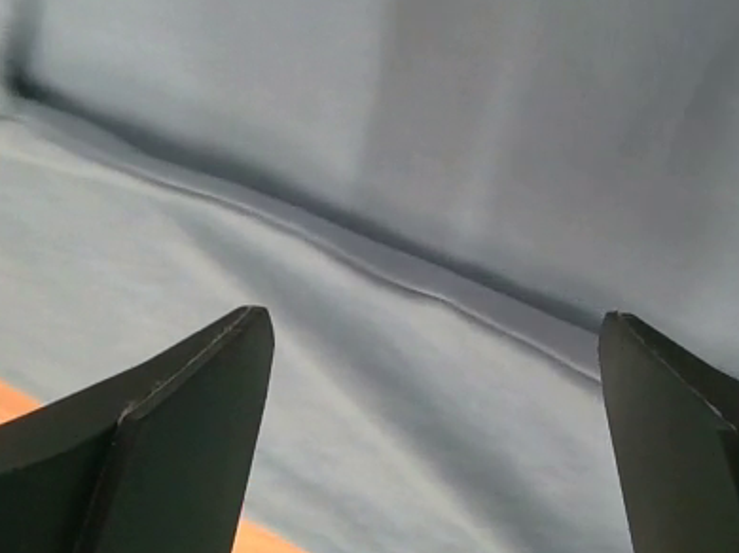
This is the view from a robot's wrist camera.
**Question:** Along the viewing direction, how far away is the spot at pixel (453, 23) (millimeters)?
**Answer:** 158 millimeters

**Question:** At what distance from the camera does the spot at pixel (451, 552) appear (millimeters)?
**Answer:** 247 millimeters

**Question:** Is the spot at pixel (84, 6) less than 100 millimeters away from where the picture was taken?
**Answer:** no

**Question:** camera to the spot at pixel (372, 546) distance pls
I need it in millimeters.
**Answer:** 262 millimeters

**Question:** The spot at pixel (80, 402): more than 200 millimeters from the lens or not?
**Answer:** no

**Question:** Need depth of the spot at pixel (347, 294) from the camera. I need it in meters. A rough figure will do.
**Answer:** 0.21 meters

